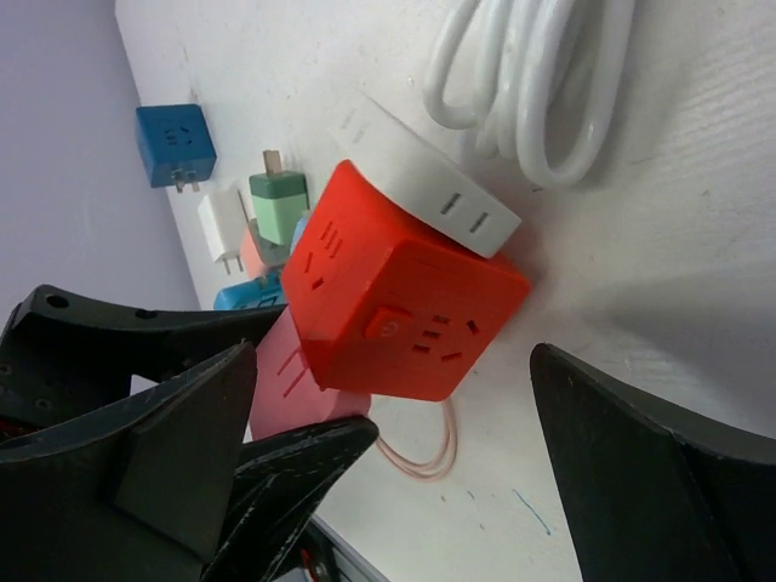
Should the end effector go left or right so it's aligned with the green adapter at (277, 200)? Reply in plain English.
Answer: To reach the green adapter at (277, 200), the hand has to go left.
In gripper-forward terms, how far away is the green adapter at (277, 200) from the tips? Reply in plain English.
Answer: Along the tool axis, the green adapter at (277, 200) sits beyond the tool tip by 0.164m.
